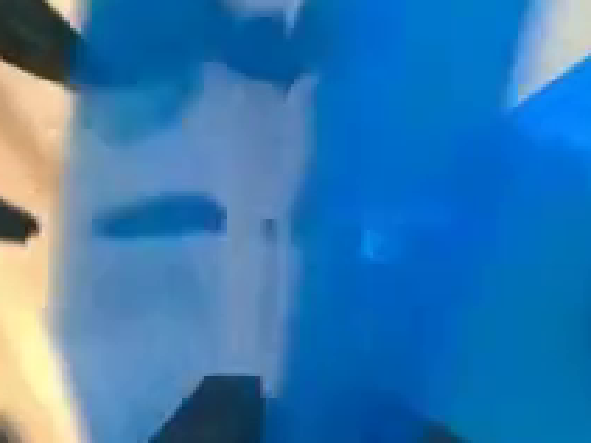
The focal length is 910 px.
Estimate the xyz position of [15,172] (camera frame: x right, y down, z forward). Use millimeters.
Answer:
(-75, -13, 238)

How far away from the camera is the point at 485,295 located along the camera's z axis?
17.6cm

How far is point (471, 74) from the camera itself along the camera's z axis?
6.4 centimetres

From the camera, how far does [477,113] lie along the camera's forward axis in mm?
65

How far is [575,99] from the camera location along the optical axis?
0.548ft

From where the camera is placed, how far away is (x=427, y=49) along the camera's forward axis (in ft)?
0.207

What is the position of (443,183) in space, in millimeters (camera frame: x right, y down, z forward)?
(10, -3, 67)

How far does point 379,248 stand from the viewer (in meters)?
0.068

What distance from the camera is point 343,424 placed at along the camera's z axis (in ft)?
0.241

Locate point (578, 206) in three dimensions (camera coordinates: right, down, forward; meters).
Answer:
(0.051, -0.003, 0.171)

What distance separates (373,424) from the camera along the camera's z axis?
0.074 metres

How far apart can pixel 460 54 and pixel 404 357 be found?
2.4cm

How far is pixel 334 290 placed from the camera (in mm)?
69
